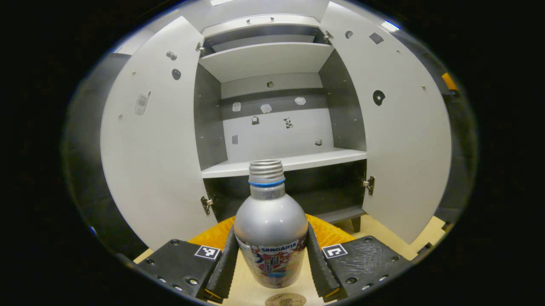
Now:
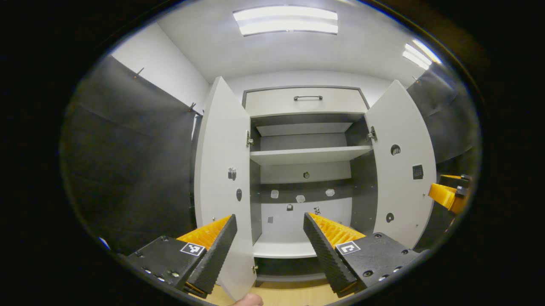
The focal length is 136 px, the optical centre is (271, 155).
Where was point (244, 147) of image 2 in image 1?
[193, 50]
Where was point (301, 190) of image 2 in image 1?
[266, 99]
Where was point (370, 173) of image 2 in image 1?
[338, 68]
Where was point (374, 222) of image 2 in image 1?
[361, 119]
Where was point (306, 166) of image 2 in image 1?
[269, 77]
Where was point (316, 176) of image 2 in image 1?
[282, 85]
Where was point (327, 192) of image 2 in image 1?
[296, 100]
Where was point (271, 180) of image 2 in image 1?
[232, 94]
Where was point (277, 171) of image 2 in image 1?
[237, 85]
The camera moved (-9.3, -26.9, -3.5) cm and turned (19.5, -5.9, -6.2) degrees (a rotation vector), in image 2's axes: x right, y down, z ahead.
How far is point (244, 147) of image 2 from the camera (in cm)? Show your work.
Same point in image 1: (193, 50)
Lens distortion: too large to triangulate
Depth by eye ≈ 41.6 cm
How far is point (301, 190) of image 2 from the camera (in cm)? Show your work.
Same point in image 1: (266, 99)
Lens distortion: too large to triangulate
Depth by eye ≈ 64.1 cm
